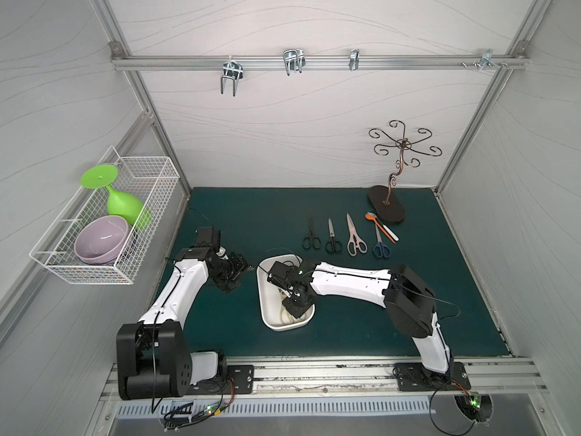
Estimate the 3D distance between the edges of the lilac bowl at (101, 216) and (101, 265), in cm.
12.3
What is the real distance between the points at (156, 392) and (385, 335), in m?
0.65
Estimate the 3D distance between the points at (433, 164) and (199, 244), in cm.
100.2
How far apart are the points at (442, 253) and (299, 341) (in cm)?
63.1
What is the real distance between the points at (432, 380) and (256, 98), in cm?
99.3
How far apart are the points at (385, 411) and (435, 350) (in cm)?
27.4
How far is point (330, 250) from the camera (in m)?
1.04
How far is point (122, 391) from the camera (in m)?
0.41
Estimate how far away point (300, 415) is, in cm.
70.5
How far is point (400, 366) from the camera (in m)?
0.77
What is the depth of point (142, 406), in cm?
71.7
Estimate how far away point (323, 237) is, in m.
1.06
